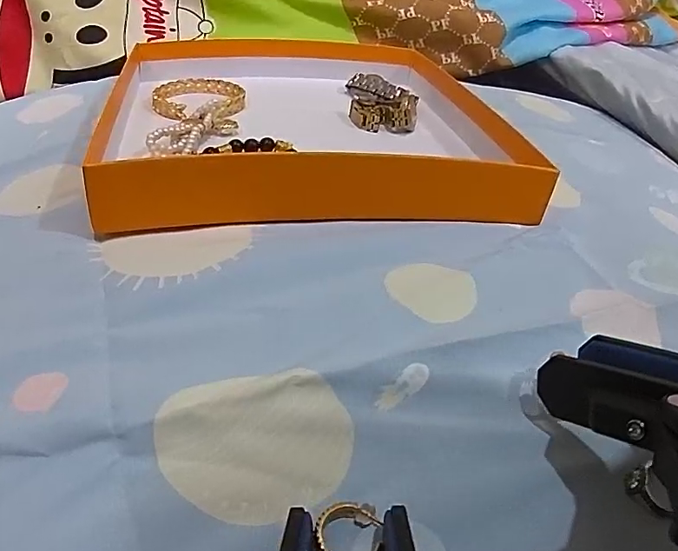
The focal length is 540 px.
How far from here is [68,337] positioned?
0.16 metres

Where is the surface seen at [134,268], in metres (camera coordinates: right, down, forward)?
(-0.075, -0.005, 0.189)

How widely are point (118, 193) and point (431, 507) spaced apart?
0.514 feet

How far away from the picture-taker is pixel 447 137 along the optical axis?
322 millimetres

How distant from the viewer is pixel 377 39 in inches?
19.43

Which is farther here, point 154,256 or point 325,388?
point 154,256

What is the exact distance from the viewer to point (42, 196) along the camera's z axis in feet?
0.74

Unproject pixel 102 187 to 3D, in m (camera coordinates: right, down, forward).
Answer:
(-0.089, -0.037, 0.189)

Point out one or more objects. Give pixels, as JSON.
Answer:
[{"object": "gold textured hoop earring", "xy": [340, 538]}]

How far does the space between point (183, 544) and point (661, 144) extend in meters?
0.47

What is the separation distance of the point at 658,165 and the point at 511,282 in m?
0.26

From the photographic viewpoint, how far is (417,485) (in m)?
0.13

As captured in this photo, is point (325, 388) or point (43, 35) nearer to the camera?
point (325, 388)

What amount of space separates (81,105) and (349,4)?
27.5 centimetres

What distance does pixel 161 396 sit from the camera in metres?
0.15

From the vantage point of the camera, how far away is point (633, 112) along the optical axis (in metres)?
0.42

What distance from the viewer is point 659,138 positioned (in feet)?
1.31

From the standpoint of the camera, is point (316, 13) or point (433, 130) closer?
point (433, 130)
